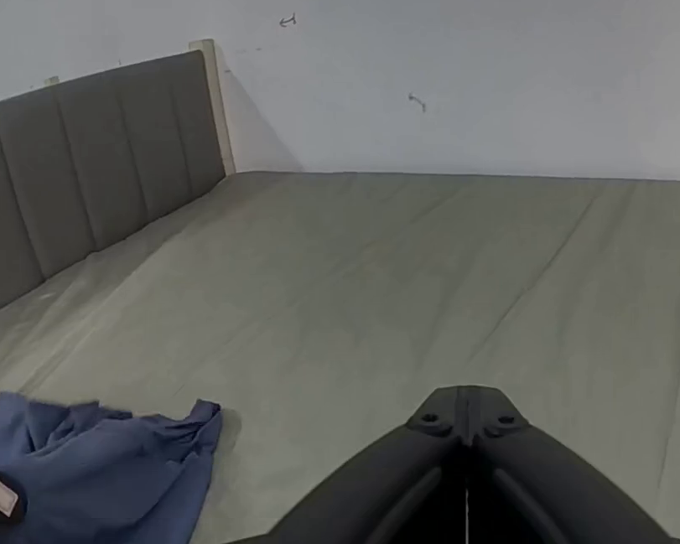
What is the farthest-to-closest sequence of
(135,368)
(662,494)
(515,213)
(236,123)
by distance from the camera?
(236,123) → (515,213) → (135,368) → (662,494)

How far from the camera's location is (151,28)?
1.319 m

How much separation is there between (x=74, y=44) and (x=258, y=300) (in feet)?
4.940

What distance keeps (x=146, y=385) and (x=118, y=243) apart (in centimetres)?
55.4

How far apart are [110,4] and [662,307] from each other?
175.1 cm

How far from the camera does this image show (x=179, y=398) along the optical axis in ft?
1.732

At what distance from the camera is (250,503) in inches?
15.45

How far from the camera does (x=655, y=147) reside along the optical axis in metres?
0.831

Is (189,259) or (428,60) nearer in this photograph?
(189,259)

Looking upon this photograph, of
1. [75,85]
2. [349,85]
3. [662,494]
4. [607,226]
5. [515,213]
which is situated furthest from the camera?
[349,85]

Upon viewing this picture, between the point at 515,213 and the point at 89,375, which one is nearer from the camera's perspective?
the point at 89,375

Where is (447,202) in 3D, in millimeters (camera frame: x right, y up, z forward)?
(207, 134, 903)

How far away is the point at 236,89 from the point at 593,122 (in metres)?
0.946

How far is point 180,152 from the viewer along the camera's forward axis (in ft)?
3.873

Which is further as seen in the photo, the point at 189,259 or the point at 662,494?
the point at 189,259

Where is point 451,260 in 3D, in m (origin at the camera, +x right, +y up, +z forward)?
(0.166, 0.016, 0.703)

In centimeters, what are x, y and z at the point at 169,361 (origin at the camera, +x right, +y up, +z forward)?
(-22.0, -11.7, 59.5)

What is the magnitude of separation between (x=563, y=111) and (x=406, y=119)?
1.218 feet

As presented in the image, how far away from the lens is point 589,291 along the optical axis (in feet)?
1.831

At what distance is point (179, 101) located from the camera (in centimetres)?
115.6

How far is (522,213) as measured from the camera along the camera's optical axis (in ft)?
2.641

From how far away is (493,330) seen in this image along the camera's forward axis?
53.8cm

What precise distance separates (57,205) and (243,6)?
69.0cm
